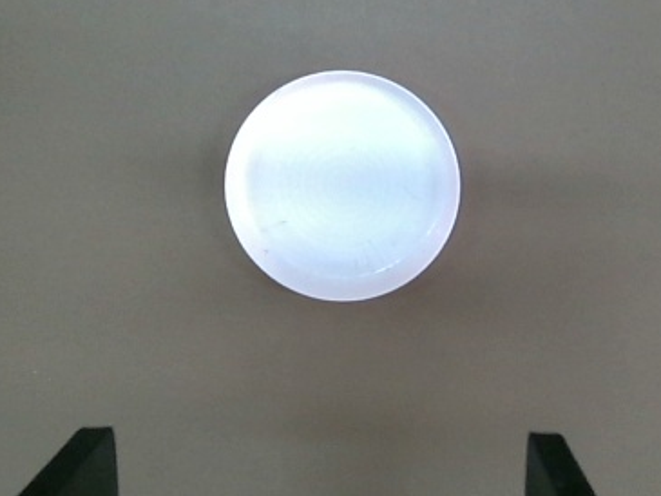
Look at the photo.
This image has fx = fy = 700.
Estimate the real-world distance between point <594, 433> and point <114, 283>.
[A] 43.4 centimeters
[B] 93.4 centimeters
[A]

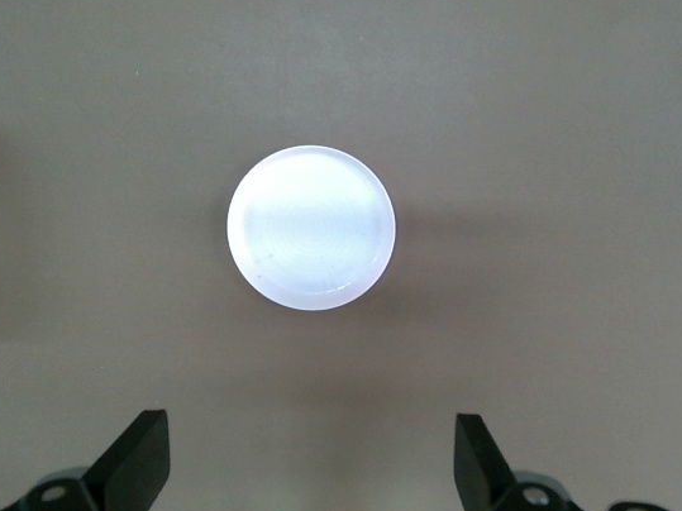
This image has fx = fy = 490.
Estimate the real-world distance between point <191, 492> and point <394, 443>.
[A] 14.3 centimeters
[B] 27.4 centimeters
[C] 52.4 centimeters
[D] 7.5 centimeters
[B]

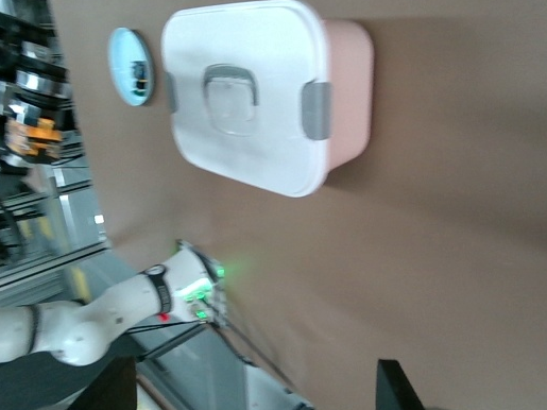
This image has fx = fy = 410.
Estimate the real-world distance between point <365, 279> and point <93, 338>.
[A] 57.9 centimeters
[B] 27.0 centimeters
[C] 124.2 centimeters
[A]

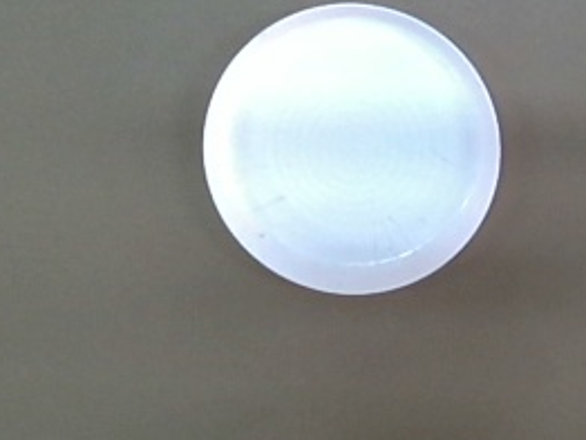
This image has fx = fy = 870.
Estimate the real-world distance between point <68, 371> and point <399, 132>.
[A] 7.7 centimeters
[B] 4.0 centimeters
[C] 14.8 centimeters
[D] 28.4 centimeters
[D]

